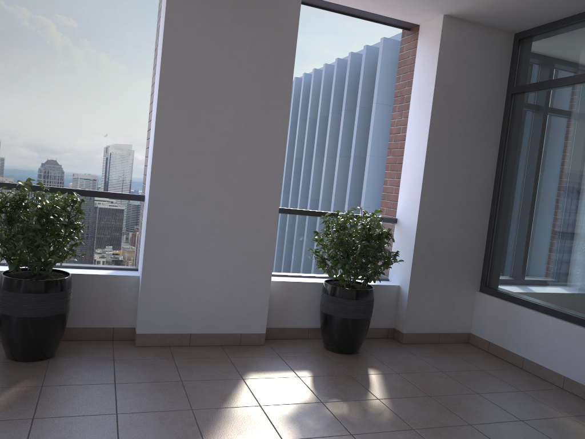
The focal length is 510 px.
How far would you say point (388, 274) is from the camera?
15.9 feet

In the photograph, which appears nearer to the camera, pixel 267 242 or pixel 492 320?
pixel 267 242

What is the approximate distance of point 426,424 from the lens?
2980 mm

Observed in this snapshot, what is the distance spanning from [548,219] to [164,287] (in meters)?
3.12

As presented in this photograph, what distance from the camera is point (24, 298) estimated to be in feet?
10.3

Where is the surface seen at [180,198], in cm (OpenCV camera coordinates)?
(-83, -16, 373)

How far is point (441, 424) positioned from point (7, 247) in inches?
114

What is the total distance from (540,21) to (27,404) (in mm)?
4659

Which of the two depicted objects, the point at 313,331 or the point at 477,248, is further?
the point at 477,248

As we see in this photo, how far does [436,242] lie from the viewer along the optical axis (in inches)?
180

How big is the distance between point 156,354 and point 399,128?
2985mm

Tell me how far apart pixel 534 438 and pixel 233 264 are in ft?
7.55

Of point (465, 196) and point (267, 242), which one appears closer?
point (267, 242)

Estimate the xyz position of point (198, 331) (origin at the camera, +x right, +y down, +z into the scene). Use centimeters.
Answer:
(-72, 86, 388)

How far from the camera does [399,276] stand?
4.67 metres

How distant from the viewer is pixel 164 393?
301cm

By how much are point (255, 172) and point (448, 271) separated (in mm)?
2048

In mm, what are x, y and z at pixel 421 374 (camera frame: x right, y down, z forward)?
(972, 1166, 3823)

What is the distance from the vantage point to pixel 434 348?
451 centimetres

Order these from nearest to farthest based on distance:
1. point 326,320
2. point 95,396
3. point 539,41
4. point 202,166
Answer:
1. point 95,396
2. point 202,166
3. point 326,320
4. point 539,41

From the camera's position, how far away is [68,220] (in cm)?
336

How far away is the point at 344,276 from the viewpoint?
4.02 metres

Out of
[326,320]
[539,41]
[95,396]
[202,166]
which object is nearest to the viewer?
[95,396]
